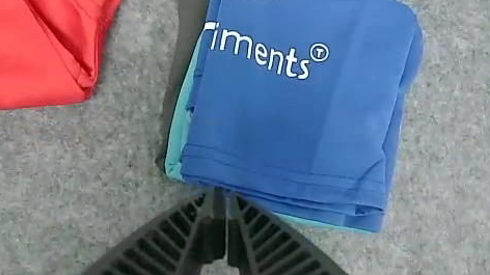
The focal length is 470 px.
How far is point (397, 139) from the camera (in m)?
0.309
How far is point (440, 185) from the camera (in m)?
0.389
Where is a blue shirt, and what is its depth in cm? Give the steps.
Position in the image: (298, 83)
Edges: (195, 49), (402, 110)
Size in pixels = sqrt((402 - 195)**2 + (110 - 49)**2) = 216 px
Actual size ~ 14.0 cm
Depth = focal length * actual size / size in pixels = 470 * 14.0 / 216 = 30.5 cm
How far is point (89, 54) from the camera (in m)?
0.276
